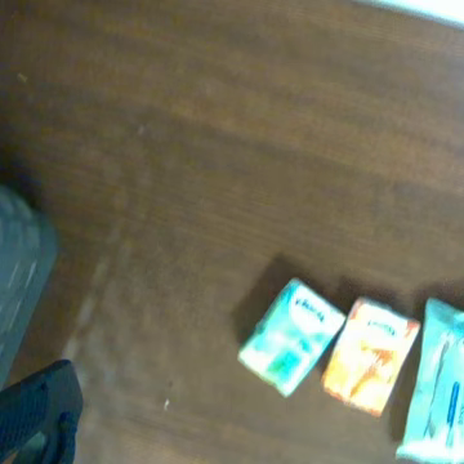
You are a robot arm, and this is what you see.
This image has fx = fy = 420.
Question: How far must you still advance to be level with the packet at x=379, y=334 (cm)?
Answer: That'd be 19.0 centimetres.

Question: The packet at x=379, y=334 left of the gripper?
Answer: nope

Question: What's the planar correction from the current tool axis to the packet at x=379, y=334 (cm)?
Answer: It's 7.0 centimetres right and 14.5 centimetres down in the gripper's frame.

